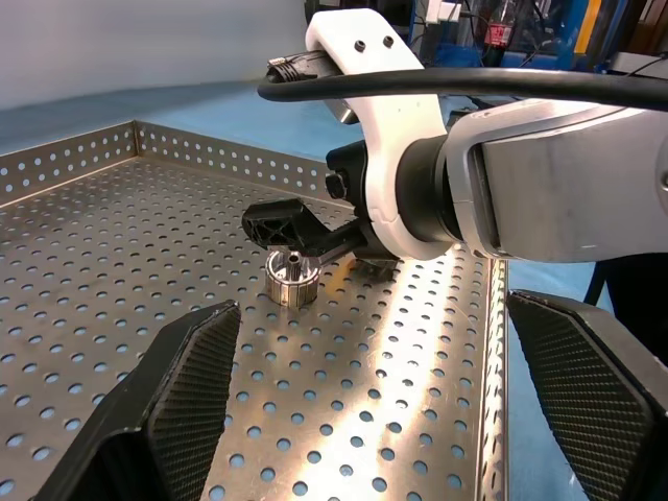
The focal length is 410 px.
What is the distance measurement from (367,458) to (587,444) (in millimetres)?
140

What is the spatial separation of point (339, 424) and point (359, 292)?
0.348 ft

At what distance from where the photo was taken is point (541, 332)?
0.294ft

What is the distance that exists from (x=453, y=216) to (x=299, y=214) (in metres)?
0.085

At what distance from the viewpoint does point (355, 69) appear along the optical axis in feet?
0.549

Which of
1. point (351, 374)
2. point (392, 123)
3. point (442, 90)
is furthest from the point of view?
point (351, 374)

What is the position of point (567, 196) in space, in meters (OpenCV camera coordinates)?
(0.069, -0.017, 0.121)

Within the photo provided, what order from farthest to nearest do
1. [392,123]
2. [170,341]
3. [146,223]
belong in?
[146,223] → [392,123] → [170,341]

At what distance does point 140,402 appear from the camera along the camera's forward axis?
6.2 centimetres

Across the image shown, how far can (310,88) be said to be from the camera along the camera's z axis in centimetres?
13.3

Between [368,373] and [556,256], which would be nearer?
[556,256]

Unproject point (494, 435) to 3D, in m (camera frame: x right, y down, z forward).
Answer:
(0.073, 0.084, 0.187)

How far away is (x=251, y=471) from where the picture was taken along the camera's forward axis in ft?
0.599

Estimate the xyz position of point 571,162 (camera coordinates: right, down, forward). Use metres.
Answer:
(0.068, -0.026, 0.116)

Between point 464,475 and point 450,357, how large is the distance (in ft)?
0.239

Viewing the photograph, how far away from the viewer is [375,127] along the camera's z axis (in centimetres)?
17.4

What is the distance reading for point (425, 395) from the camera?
0.227 m

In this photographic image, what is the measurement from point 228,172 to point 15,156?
18.4cm

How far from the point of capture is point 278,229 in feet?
0.746

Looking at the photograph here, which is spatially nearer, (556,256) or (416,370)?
(556,256)

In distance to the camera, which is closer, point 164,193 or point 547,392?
point 547,392

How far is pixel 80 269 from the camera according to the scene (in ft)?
0.934

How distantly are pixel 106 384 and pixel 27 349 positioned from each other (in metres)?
0.054
